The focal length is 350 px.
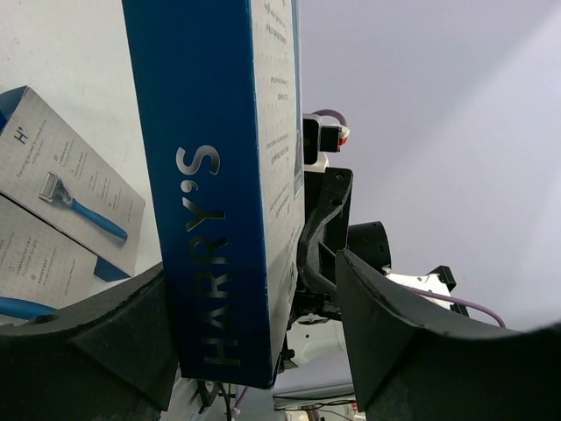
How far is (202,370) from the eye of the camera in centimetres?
11.9

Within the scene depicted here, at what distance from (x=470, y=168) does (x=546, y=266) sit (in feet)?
1.01

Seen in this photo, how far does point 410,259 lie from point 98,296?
889mm

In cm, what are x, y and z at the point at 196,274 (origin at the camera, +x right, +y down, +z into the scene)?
(-2.5, 1.8, 10.6)

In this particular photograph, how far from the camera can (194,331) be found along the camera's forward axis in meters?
0.11

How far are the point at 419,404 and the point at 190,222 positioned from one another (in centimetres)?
7.1

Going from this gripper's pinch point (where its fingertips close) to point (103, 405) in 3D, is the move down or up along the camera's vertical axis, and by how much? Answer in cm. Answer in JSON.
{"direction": "down", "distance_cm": 2.4}

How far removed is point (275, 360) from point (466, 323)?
7.2 centimetres

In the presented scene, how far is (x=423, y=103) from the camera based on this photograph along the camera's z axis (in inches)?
33.18

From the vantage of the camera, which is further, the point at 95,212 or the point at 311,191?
the point at 95,212

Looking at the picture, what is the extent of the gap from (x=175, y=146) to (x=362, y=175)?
0.83 meters

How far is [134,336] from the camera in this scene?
86mm

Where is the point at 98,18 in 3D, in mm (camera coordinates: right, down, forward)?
(-270, -293, 511)

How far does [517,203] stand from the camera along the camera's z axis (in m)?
0.84

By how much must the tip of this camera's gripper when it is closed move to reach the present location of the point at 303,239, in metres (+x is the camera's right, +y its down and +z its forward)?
(0.019, -0.003, 0.039)

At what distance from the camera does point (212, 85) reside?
0.280 ft

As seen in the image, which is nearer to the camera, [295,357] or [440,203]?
[295,357]

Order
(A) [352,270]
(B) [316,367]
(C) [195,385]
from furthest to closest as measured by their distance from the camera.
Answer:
1. (B) [316,367]
2. (C) [195,385]
3. (A) [352,270]

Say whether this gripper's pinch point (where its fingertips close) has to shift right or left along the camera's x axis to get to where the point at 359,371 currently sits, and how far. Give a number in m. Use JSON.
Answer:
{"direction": "right", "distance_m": 0.030}

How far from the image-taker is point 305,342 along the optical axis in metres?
0.57

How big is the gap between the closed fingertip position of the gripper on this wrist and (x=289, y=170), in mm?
38

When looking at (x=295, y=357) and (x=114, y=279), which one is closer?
(x=114, y=279)

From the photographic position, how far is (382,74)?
33.55 inches

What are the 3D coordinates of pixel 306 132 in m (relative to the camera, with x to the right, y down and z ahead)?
(0.025, -0.073, 0.307)

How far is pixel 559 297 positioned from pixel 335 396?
2.023 ft

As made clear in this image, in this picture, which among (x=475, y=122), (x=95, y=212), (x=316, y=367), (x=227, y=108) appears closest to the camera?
(x=227, y=108)

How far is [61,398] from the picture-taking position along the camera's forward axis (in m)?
0.06
